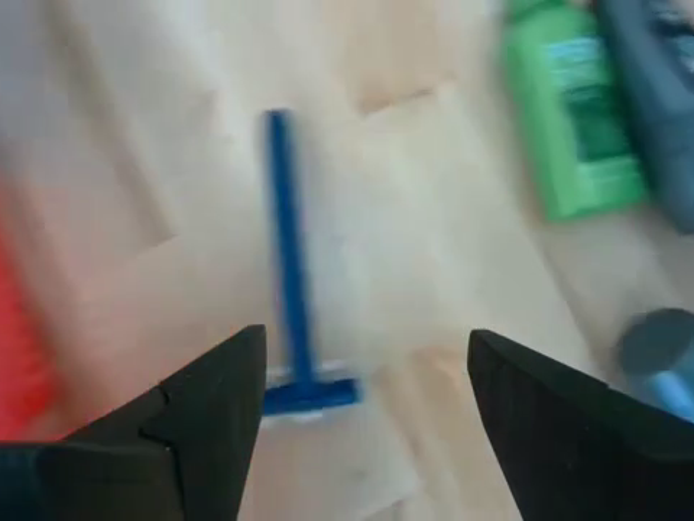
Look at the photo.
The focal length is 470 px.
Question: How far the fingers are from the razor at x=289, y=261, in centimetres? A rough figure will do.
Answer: 7 centimetres.

